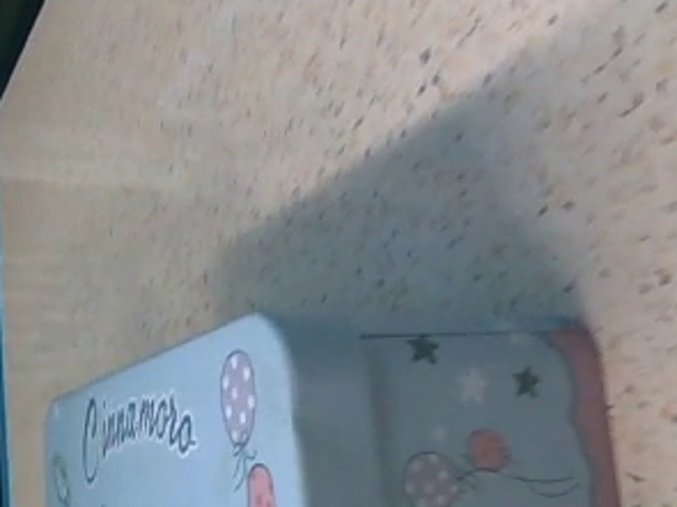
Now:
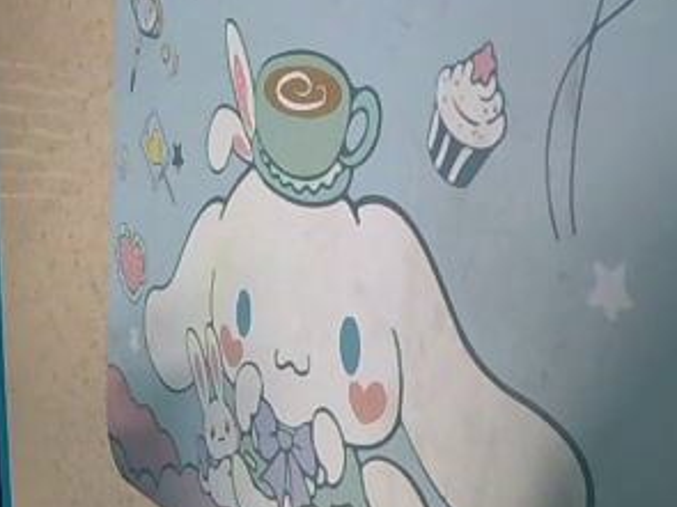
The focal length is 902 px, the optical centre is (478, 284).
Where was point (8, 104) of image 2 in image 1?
[14, 293]
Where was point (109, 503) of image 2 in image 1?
out of view
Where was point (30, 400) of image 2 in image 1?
out of view
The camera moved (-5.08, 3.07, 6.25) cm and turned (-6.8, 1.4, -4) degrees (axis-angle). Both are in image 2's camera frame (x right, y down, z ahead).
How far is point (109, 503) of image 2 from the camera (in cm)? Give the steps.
Match in image 1: out of view, so can't triangulate
Depth by eye ~ 45.0 cm
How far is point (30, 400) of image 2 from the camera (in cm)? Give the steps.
Match in image 1: out of view, so can't triangulate
Depth by eye ~ 57.4 cm
